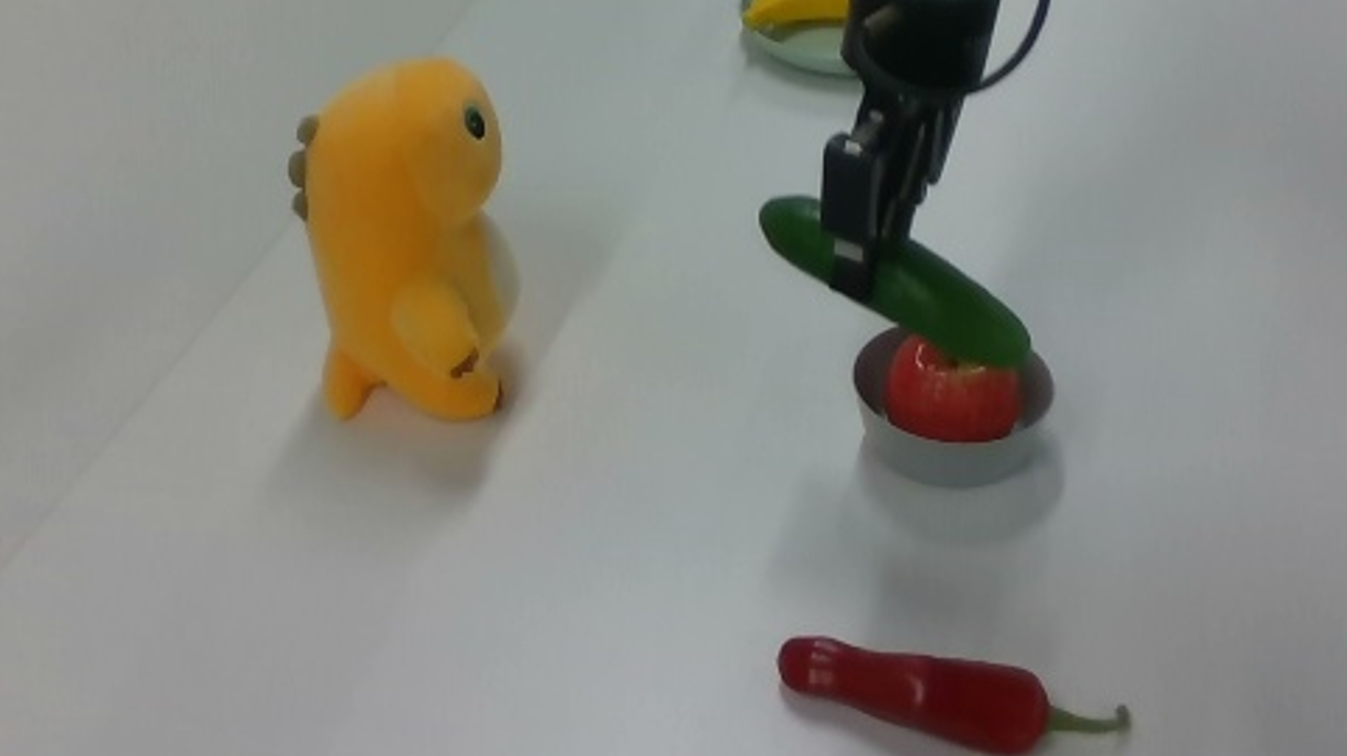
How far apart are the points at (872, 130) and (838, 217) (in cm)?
5.1
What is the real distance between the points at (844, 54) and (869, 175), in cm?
7.0
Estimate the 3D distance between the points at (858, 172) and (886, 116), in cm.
3.4
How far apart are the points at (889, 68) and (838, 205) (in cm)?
7.9
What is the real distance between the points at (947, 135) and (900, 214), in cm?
5.1
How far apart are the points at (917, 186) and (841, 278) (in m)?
0.070
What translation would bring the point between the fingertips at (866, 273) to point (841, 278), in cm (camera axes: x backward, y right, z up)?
3.1, -2.0, -0.3
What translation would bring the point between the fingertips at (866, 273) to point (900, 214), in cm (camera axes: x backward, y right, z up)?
-0.1, 1.9, 3.3
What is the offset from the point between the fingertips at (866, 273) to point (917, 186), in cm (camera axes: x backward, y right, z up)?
1.2, 2.5, 4.8
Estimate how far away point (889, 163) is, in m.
0.892
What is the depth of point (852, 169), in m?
0.861
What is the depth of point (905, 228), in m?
0.956
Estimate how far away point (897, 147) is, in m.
0.885
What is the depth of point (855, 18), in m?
0.872
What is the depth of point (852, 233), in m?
0.888
